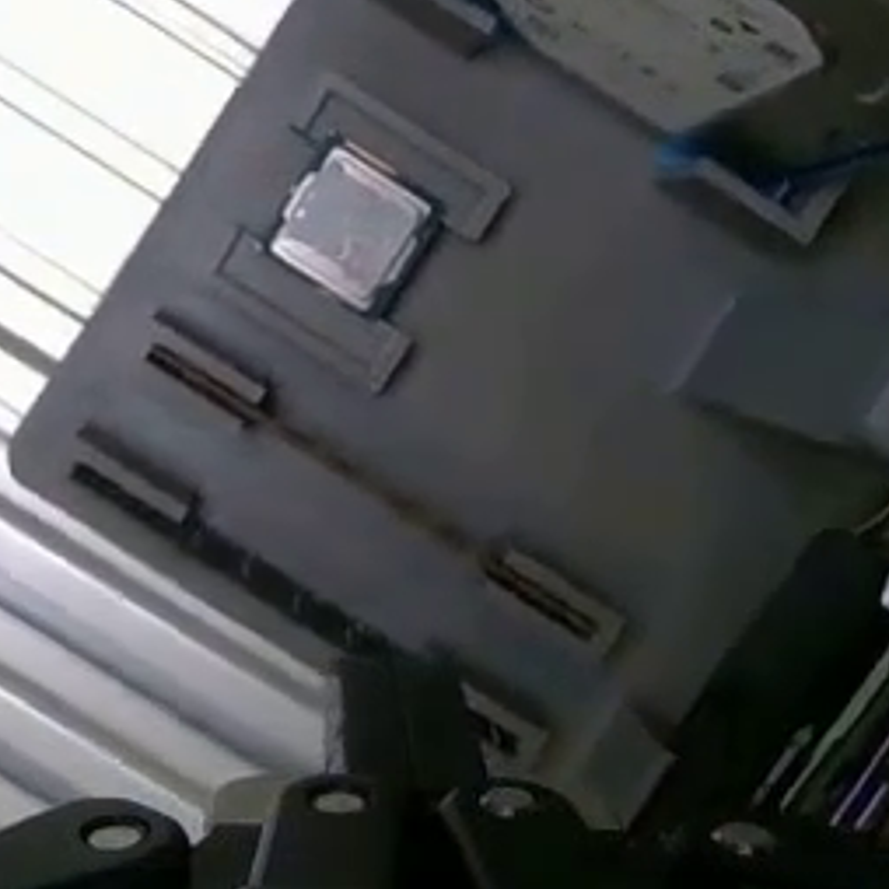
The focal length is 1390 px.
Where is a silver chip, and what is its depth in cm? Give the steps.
Pixel: (355, 225)
Edges: (294, 189), (410, 267)
Size in the image = sqrt((410 - 294)**2 + (267 - 189)**2) = 140 px
True size ~ 3.6 cm
Depth = focal length * true size / size in the image = 1390 * 3.6 / 140 = 35.7 cm
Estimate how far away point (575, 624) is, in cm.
35.9
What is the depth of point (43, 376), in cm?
37.8
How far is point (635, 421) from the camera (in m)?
0.373
